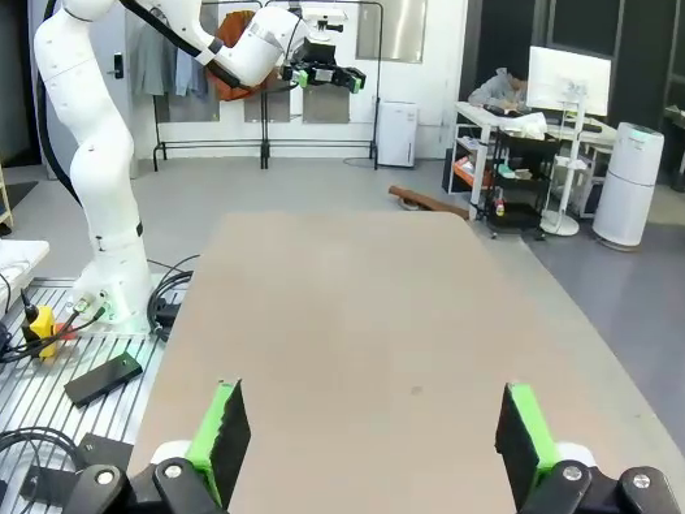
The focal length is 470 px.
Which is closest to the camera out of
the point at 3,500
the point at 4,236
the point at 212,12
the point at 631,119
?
the point at 3,500

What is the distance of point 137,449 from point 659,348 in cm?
242.2

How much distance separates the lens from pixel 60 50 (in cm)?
63.9

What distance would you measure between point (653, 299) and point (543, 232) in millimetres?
956

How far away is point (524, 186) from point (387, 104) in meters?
1.49

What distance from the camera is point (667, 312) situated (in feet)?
7.51

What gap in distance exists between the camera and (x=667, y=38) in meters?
3.79

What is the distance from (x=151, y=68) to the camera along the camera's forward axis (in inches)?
140.75

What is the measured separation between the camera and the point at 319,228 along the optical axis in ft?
3.39

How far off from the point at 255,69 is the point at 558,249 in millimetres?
2609

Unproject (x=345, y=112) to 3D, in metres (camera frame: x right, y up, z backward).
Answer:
(0.021, 1.314, -4.158)

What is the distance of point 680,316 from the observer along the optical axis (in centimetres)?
225.2

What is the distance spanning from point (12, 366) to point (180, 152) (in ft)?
12.28

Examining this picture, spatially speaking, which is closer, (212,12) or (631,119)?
(212,12)

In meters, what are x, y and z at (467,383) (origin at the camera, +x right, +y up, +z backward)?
(0.172, -0.174, -0.618)

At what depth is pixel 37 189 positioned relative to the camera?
145.78 inches

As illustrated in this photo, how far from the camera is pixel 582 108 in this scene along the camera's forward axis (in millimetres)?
2815

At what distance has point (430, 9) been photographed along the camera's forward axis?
3.77 m

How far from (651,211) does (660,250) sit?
92.1cm

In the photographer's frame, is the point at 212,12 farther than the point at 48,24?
Yes

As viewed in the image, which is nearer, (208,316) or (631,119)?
(208,316)

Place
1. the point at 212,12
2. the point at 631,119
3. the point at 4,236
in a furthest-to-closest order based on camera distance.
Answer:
1. the point at 631,119
2. the point at 212,12
3. the point at 4,236

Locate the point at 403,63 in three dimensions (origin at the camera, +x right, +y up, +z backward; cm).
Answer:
(54.8, 175.4, -399.7)
